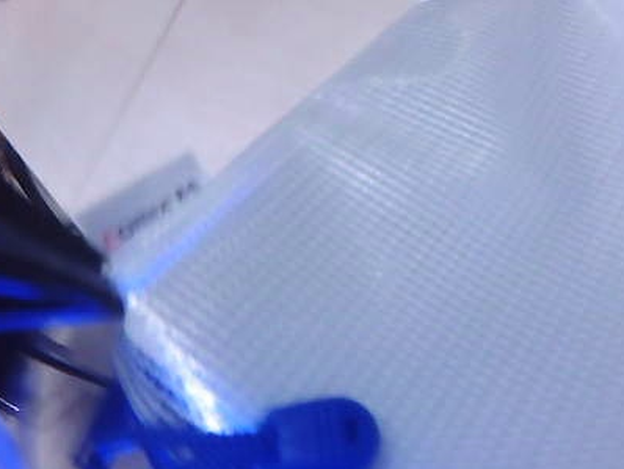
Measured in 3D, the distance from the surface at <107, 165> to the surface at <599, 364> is 13.1 in.
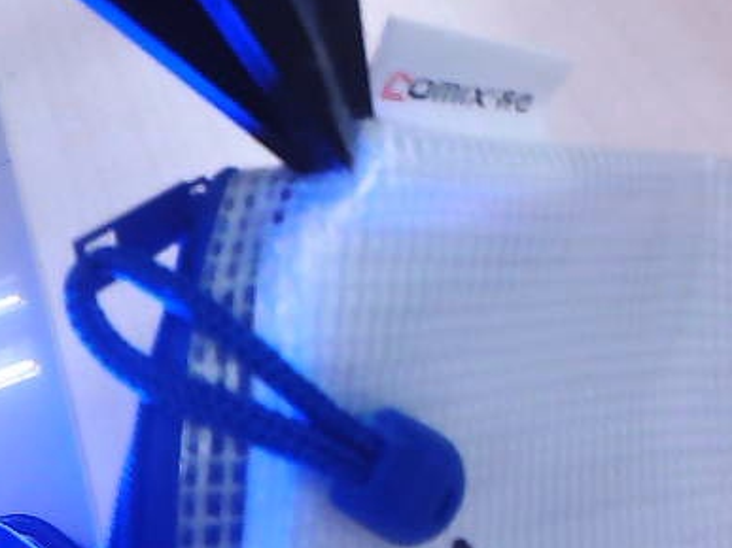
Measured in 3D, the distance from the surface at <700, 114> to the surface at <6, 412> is 38.1 in.
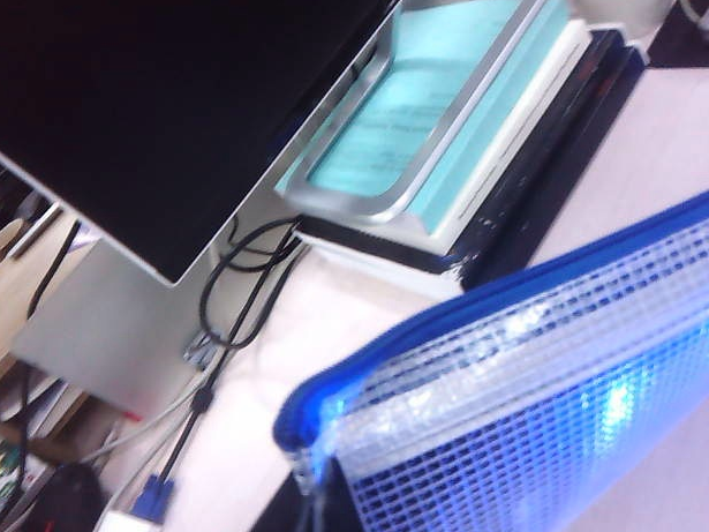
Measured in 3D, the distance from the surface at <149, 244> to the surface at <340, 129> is 9.4 in.
